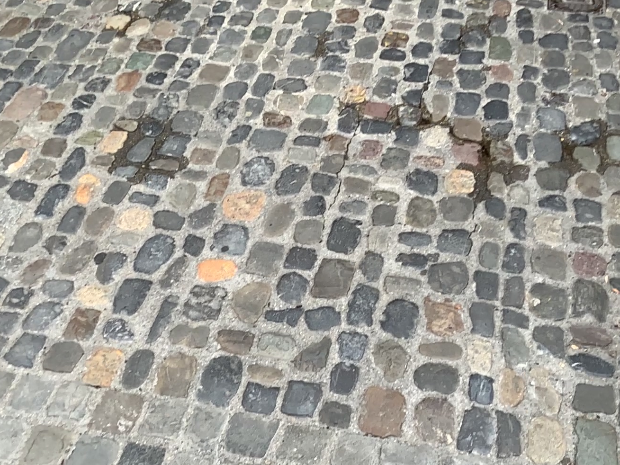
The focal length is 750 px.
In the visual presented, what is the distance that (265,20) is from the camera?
9.38 ft

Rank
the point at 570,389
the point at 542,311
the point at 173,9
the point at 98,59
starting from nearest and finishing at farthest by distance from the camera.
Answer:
the point at 570,389 → the point at 542,311 → the point at 98,59 → the point at 173,9

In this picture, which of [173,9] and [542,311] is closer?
[542,311]

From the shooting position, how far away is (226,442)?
63.2 inches

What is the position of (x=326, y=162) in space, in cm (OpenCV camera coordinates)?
(5, -21, 226)

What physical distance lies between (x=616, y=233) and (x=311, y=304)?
2.81 ft

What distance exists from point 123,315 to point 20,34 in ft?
4.88

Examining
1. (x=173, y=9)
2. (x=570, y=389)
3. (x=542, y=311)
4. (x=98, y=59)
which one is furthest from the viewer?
(x=173, y=9)

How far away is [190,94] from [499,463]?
1573 mm

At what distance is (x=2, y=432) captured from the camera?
1647 millimetres

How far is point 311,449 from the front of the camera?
1588mm

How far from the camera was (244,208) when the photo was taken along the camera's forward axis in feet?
6.96

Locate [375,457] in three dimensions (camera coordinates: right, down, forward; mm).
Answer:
(138, 473, 1573)

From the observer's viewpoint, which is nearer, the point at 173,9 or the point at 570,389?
the point at 570,389

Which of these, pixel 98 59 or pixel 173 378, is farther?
pixel 98 59

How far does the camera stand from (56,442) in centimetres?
162

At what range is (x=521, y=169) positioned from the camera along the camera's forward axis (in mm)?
2213

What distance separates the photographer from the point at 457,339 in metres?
1.78

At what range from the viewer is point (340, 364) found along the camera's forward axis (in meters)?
1.74

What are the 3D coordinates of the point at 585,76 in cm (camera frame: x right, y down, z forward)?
(93, -53, 254)

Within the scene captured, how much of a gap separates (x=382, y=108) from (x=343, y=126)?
0.52 ft

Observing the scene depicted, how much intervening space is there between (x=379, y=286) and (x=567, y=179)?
697 mm

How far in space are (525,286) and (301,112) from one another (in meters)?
0.95
